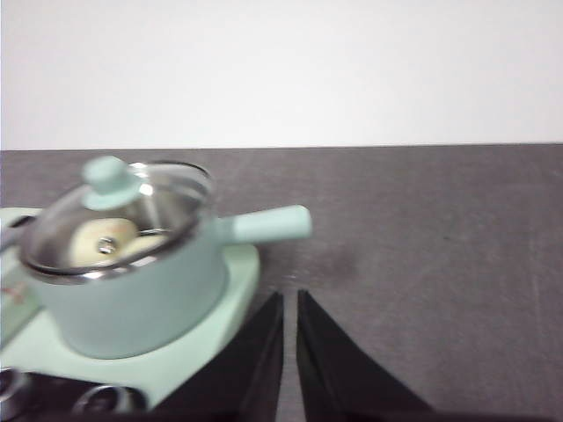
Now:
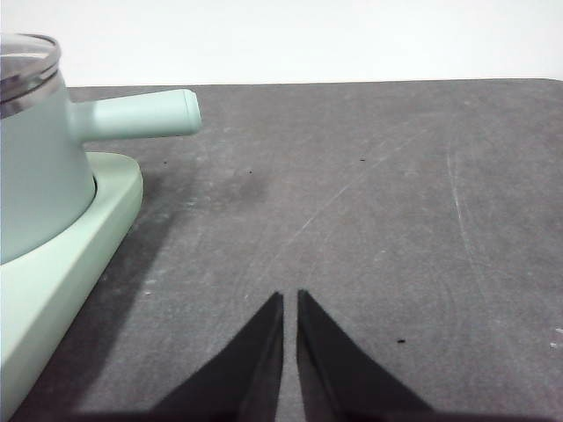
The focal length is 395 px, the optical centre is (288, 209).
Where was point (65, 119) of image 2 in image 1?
[216, 234]
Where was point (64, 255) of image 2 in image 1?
[213, 336]
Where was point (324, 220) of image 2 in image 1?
[408, 302]
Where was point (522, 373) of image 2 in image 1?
out of view
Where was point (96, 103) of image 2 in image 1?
[236, 218]
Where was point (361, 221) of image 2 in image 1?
[442, 307]
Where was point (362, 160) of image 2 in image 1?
[446, 238]
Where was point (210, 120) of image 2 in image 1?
[306, 187]
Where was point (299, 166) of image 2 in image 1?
[386, 242]
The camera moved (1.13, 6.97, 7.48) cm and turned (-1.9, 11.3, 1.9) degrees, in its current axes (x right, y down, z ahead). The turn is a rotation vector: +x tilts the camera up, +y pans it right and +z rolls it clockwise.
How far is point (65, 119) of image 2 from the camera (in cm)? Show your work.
In image 1: (216, 234)
Lens distortion: small
Without the rotation = (216, 234) rotated by (1.9, -11.3, -1.9) degrees = (132, 226)
Shift in y = 226 - 119 = 107 px
Pixels from centre = 226 - 209 = 17 px
Depth = (focal length × move down - pixels from centre × move ahead) / shift = (395 × 6.97 - 17 × 7.48) / 107 = (2753.15 - 127.16) / 107 = 2625.99 / 107 = 24.5 cm
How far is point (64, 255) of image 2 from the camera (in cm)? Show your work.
In image 1: (213, 336)
Lens distortion: small
Without the rotation = (213, 336) rotated by (1.9, -11.3, -1.9) degrees = (134, 332)
Shift in y = 332 - 255 = 77 px
Pixels from centre = 332 - 209 = 123 px
Depth = (focal length × move down - pixels from centre × move ahead) / shift = (395 × 6.97 - 123 × 7.48) / 77 = (2753.15 - 920.04) / 77 = 1833.11 / 77 = 23.8 cm
